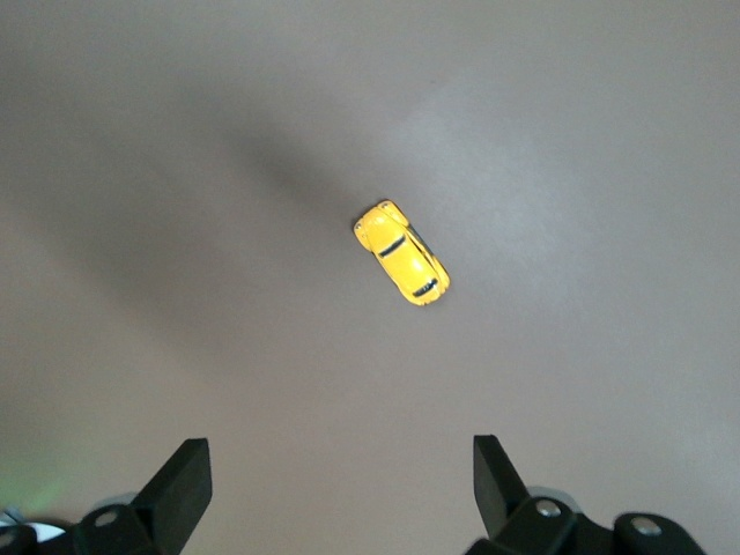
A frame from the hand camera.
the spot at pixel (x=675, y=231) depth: 40.5 centimeters
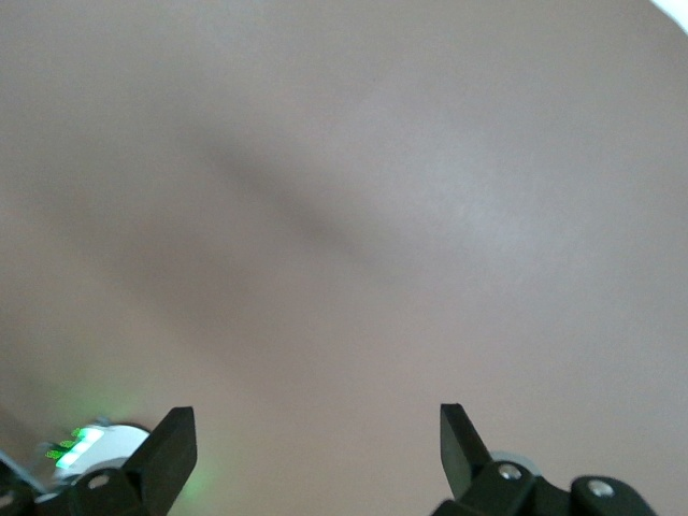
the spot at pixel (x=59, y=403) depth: 69.6 centimeters
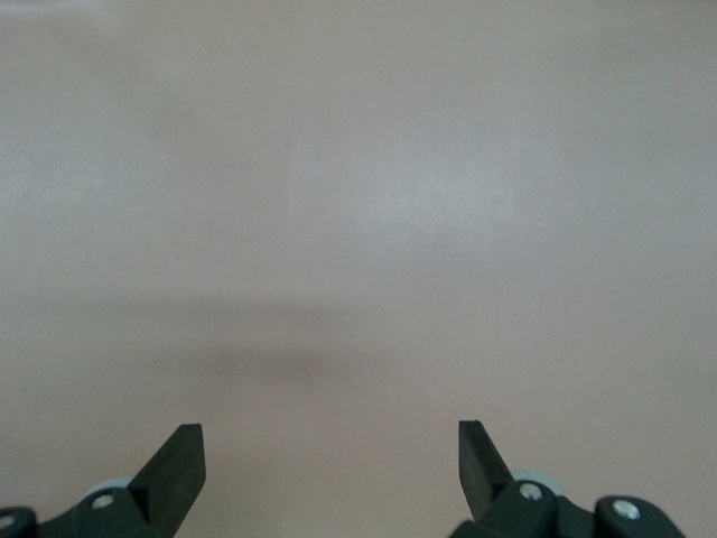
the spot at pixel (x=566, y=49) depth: 61.8 centimeters
